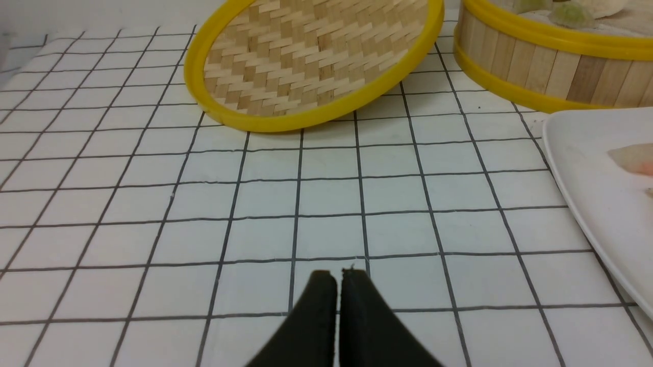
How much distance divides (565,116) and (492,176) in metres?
0.075

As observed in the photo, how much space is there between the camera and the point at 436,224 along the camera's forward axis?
0.314m

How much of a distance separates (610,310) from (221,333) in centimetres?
21.8

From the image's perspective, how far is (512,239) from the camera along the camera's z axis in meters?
0.300

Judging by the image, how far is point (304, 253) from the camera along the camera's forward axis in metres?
0.300

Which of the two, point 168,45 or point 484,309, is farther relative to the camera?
point 168,45

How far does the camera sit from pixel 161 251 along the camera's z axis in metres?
0.307

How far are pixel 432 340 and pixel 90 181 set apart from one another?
0.283 metres

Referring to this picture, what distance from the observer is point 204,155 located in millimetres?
383

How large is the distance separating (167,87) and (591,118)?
0.387 m

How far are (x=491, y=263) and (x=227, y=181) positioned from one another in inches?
7.86

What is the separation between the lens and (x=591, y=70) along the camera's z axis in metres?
0.365

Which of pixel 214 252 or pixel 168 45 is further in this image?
pixel 168 45

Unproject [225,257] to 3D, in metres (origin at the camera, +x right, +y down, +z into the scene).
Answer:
(-0.067, 0.045, 0.301)

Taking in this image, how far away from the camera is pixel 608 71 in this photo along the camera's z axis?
0.361 m

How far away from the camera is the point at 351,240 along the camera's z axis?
307 mm

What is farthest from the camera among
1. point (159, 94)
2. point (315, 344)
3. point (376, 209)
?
point (159, 94)

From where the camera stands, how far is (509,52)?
0.398 m

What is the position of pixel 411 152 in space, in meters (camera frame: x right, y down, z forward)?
(0.067, -0.030, 0.373)

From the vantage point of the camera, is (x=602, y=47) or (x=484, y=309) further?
(x=602, y=47)

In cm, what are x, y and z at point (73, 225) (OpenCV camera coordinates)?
(-18.1, 2.6, 33.0)

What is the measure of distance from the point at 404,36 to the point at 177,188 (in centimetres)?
23.4

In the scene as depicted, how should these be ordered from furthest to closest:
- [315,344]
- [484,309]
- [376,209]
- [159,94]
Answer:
[159,94] > [376,209] > [484,309] > [315,344]
